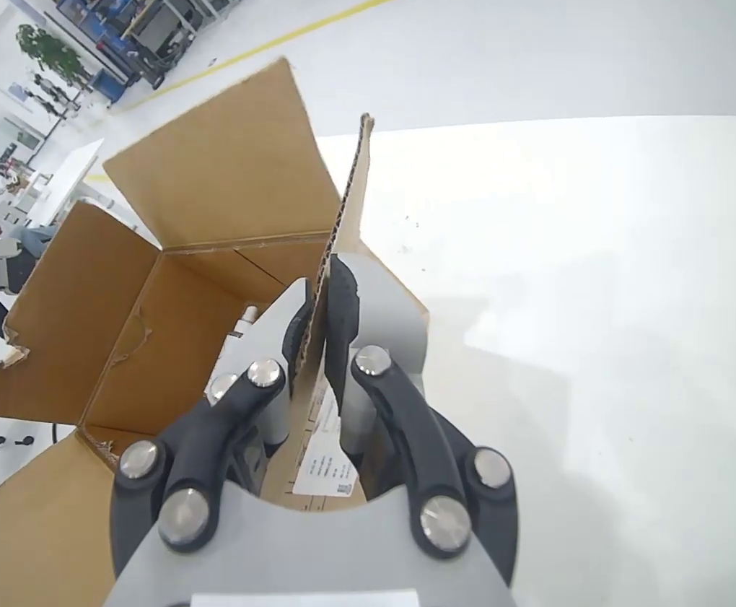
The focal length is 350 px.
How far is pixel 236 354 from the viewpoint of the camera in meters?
0.090

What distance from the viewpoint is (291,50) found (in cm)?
239.4

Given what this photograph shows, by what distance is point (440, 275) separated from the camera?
397mm

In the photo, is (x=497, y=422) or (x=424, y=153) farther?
(x=424, y=153)

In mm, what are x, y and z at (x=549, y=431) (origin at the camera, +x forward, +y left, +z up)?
(294, -142, -102)

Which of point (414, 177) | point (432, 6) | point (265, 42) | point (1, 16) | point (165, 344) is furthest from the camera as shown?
point (1, 16)

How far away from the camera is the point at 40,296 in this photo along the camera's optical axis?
284mm

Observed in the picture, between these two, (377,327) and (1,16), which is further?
(1,16)

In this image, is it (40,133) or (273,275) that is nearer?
(273,275)

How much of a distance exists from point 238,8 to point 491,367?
4.957 metres

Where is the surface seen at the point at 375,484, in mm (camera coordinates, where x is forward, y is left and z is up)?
(85, -1, -43)

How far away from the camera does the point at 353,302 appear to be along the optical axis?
0.100 m

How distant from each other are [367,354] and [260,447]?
0.034m

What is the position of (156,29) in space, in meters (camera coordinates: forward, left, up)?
(3.758, 2.671, 3.490)

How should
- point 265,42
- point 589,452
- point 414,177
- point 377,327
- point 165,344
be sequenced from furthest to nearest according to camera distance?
point 265,42
point 414,177
point 165,344
point 589,452
point 377,327

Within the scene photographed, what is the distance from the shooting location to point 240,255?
0.305 m

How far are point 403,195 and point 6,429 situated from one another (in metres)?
3.281

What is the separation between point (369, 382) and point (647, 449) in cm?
27.7

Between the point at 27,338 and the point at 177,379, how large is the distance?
15.3 cm

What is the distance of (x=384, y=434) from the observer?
0.264ft

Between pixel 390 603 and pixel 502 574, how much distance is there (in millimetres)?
22

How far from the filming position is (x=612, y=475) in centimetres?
26.3

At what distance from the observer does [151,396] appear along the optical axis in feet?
1.216
